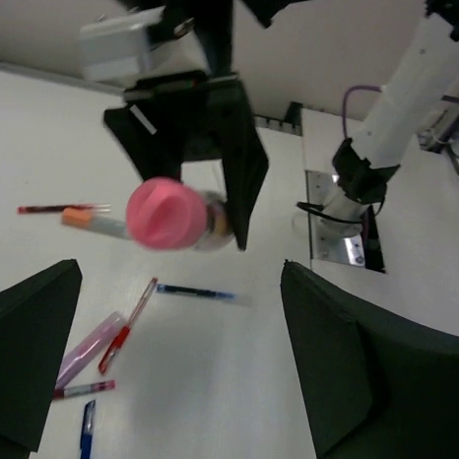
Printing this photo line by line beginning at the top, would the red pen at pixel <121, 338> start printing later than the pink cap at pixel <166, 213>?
yes

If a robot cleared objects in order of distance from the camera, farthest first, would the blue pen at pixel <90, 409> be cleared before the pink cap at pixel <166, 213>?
yes

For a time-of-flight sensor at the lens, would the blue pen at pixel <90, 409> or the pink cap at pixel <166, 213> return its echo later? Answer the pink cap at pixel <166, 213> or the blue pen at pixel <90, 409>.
the blue pen

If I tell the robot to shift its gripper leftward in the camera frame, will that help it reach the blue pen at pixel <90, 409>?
yes

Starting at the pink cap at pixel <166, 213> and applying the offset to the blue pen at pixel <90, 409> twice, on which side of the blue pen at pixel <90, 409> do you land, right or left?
left

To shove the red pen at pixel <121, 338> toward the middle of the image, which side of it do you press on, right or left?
left

